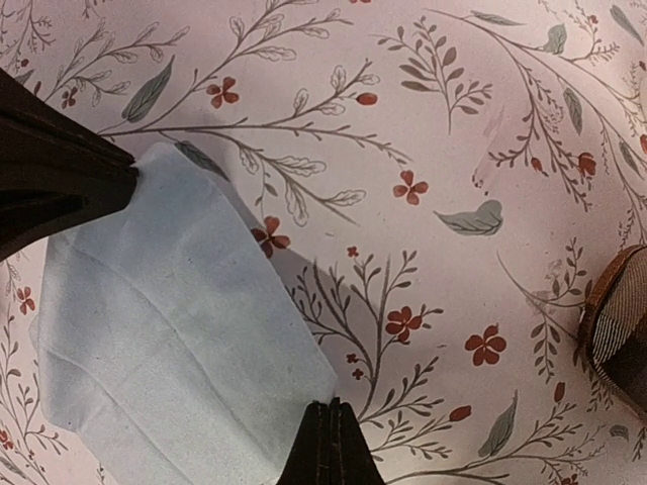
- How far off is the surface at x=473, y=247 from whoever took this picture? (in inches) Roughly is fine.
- The depth is 5 in.
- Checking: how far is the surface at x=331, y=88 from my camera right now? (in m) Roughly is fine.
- I'd say 0.13 m.
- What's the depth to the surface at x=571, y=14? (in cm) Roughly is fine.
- Looks like 13 cm.
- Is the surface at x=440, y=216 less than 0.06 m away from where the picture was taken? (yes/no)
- No
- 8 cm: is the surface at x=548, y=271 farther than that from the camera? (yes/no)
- Yes
